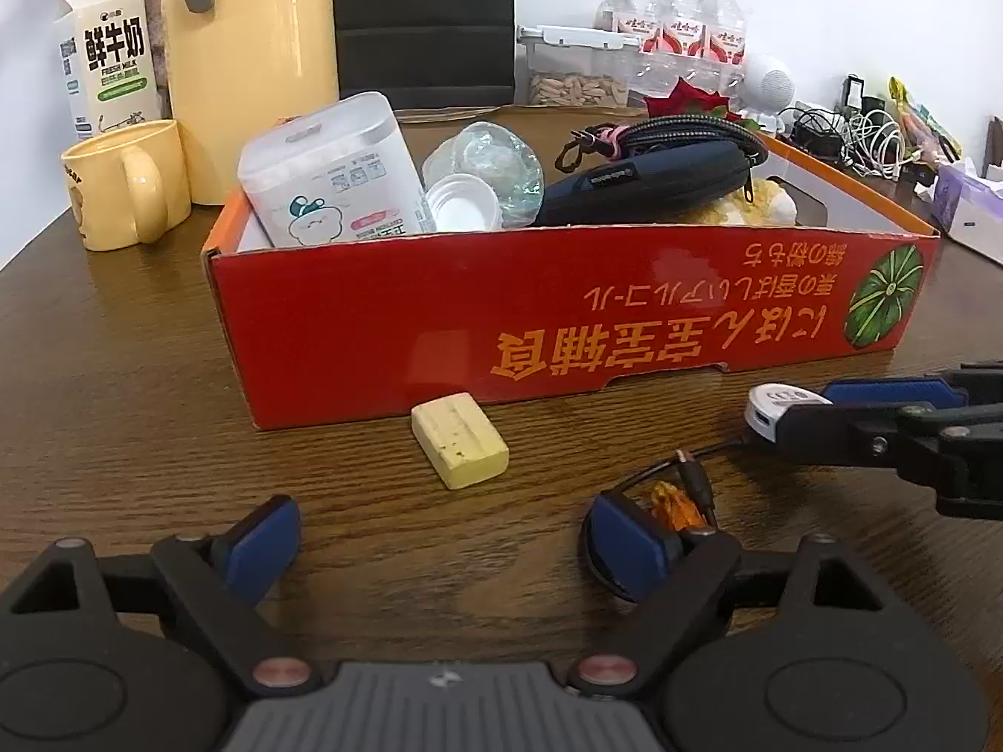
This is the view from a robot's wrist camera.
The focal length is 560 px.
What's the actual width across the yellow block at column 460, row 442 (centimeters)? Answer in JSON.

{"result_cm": 2.4}

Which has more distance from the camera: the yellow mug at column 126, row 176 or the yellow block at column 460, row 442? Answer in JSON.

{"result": "yellow mug"}

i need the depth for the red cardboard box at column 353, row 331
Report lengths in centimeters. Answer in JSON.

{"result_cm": 17.4}

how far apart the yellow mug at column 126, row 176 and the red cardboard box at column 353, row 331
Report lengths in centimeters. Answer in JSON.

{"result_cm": 25.1}

